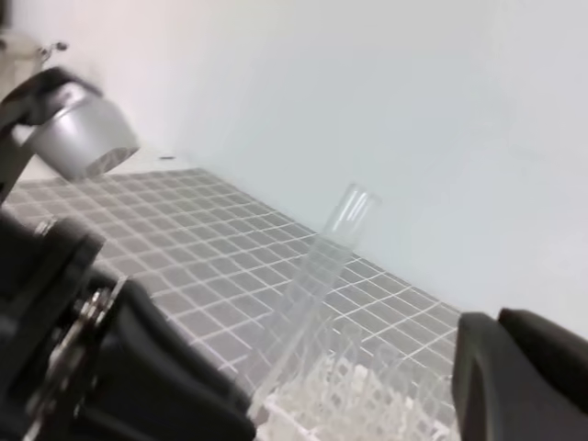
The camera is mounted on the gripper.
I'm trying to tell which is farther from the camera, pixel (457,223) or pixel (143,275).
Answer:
Pixel (457,223).
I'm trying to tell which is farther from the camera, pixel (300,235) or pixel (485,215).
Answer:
Pixel (300,235).
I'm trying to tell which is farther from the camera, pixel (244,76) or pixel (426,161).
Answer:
Pixel (244,76).
